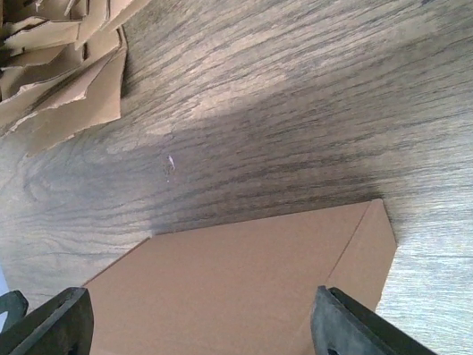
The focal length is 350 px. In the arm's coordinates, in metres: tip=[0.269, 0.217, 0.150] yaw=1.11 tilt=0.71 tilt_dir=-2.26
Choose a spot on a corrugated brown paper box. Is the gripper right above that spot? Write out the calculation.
Corrugated brown paper box: pixel (203, 311)
Spot straight below the gripper: (360, 191)
Error right in the picture ≈ -0.027 m
Error up in the picture ≈ -0.035 m
Picture right, in the arm's axes = (cos(yaw), sin(yaw)) = (cos(1.11), sin(1.11)) = (0.445, 0.896)
Picture up, in the arm's axes = (-sin(yaw), cos(yaw)) = (-0.896, 0.445)
Move = error right * picture right + error up * picture up = -0.027 * (0.445, 0.896) + (-0.035) * (-0.896, 0.445) = (0.019, -0.040) m
Goal = tip + move = (0.269, 0.217) + (0.019, -0.040) = (0.288, 0.177) m
Distance to move = sqrt(0.019^2 + (-0.040)^2) = 0.044 m
Lined up (within 0.02 m)? 0.044 >= 0.02, so no
